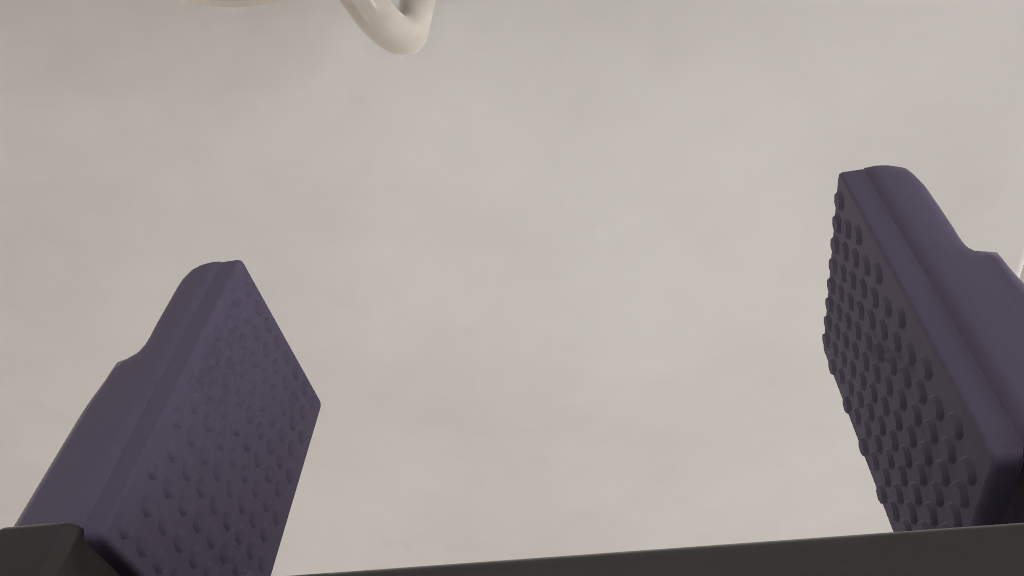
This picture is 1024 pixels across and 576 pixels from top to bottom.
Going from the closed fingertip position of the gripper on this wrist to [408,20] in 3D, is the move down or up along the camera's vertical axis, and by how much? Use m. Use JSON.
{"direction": "up", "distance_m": 0.076}

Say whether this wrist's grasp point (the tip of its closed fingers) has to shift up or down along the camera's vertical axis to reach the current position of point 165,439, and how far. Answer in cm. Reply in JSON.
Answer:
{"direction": "down", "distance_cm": 1.7}

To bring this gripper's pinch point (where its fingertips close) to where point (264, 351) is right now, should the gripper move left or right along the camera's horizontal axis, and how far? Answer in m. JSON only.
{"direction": "left", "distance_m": 0.048}

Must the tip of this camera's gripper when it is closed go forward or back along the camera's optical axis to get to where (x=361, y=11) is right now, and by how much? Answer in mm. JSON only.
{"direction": "forward", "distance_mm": 63}

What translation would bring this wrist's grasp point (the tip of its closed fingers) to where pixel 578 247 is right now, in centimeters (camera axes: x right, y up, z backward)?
(2.6, 2.2, -22.7)

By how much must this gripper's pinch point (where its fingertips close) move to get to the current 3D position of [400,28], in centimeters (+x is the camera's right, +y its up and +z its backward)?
(-3.5, 7.2, -7.1)

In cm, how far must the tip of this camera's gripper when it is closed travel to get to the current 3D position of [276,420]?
5.0

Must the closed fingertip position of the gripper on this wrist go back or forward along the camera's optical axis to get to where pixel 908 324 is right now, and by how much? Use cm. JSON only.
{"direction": "back", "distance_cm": 4.1}

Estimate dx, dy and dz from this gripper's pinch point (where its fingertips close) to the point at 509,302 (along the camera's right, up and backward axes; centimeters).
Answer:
(-0.6, -0.5, -25.3)

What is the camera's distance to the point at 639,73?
0.30 meters

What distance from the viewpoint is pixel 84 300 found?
1.279 ft

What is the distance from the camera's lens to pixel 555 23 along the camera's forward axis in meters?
0.28

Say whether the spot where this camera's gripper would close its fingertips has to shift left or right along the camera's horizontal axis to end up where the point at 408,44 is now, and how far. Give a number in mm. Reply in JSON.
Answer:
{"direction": "left", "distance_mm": 33}

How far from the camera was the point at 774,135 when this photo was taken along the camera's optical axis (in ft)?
1.03

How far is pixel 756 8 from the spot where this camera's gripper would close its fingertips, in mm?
199

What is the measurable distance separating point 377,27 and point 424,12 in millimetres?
27

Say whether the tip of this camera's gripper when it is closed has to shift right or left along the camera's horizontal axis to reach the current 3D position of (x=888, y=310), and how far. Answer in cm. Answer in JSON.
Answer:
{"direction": "right", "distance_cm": 4.3}

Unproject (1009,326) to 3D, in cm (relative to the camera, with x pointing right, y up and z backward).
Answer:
(5.4, -0.4, -8.3)
